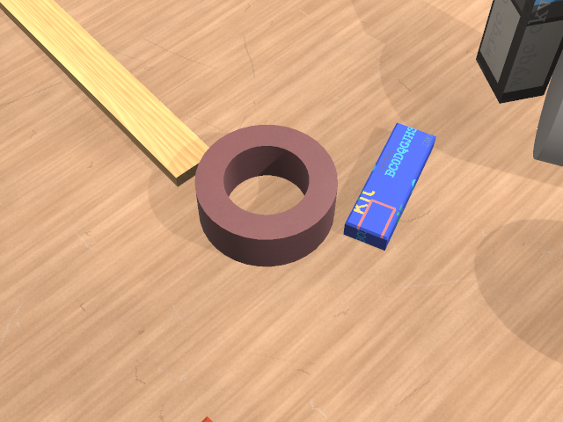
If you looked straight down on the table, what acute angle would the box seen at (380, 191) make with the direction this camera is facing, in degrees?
25
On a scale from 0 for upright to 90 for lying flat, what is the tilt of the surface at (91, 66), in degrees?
90
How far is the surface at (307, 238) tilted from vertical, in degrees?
0
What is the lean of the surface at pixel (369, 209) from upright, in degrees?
90
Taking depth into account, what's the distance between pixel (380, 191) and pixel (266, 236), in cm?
5.2
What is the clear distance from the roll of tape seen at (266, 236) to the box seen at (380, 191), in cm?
0.5
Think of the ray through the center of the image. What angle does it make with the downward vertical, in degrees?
34
